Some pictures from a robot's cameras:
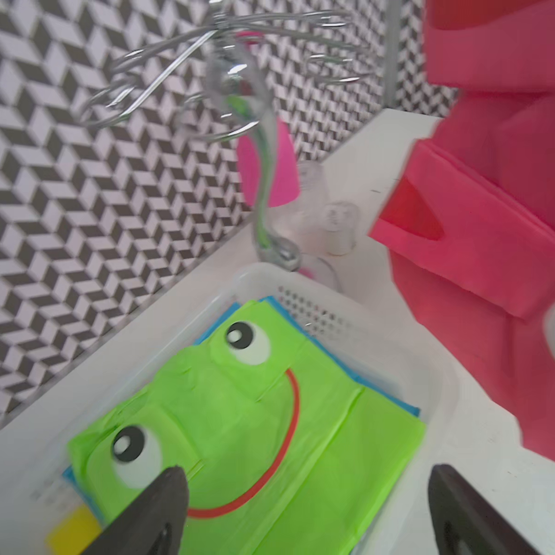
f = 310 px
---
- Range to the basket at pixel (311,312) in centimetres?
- 35.1 cm.
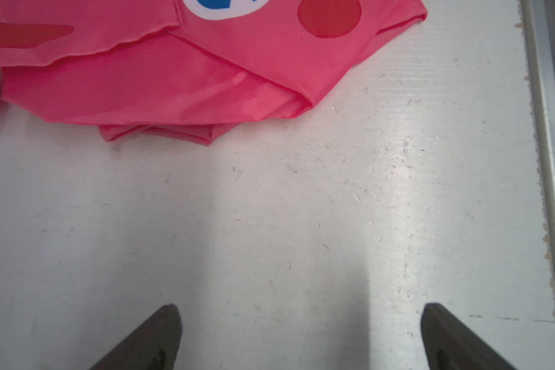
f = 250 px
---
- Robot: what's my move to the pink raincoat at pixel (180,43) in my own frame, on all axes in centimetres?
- 5.5 cm left, then 7.9 cm up, then 9.0 cm forward.
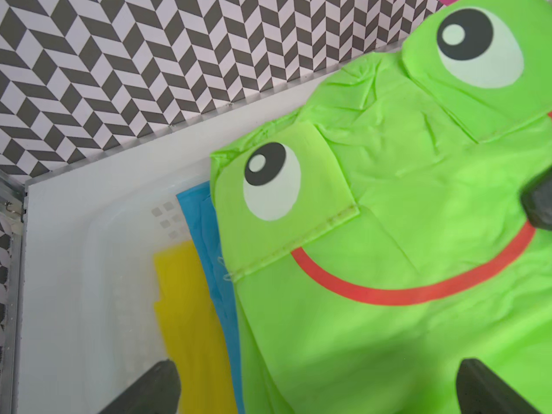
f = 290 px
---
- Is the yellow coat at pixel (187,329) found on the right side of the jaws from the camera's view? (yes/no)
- No.
